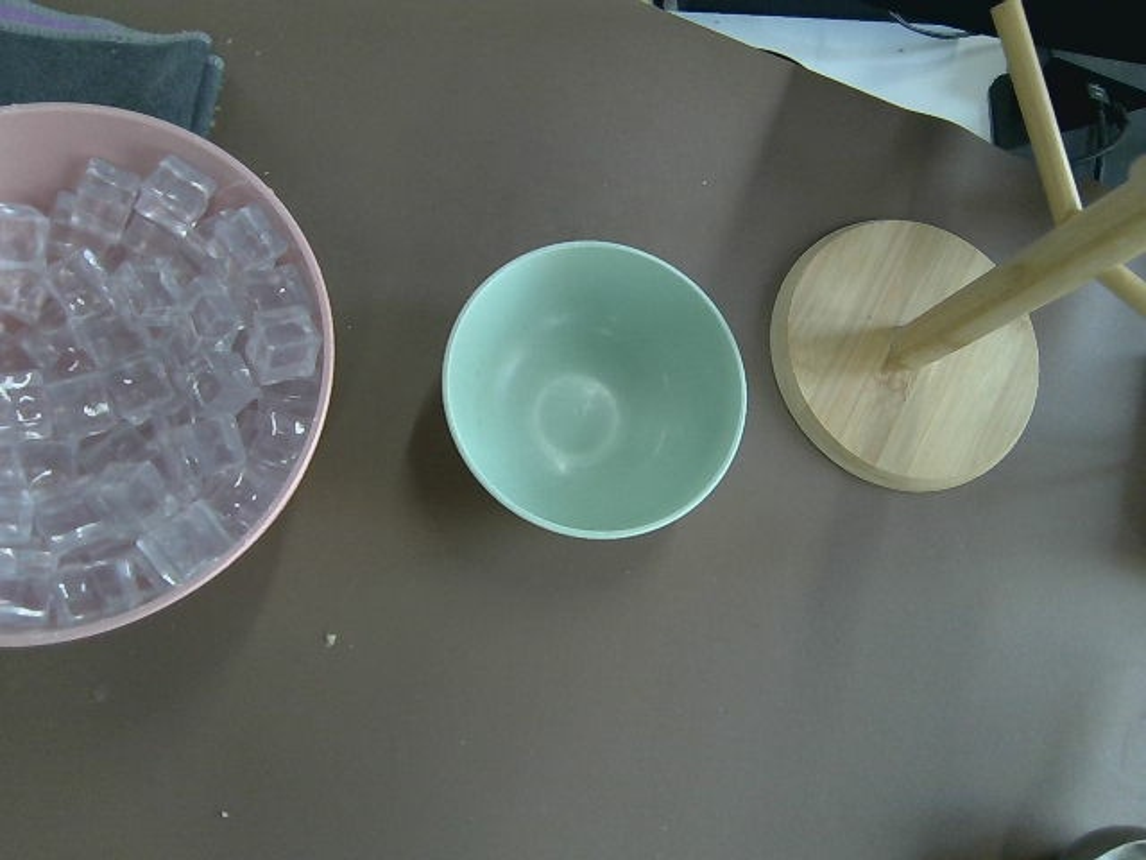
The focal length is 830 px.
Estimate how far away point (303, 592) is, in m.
0.38
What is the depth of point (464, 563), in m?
0.39
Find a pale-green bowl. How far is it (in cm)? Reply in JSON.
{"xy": [595, 395], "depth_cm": 40.8}
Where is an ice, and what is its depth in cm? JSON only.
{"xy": [283, 344], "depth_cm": 32.2}
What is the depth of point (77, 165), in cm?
33.1
